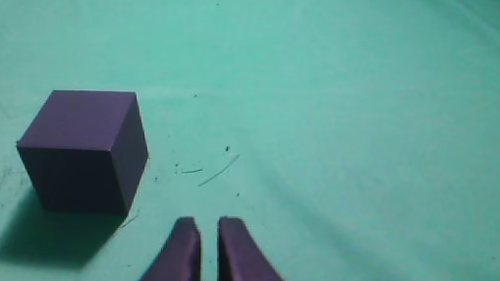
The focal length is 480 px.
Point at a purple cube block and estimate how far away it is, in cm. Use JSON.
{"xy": [83, 148], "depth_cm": 25.6}
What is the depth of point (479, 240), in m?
0.26
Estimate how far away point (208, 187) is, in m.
0.30
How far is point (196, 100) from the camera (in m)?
0.38
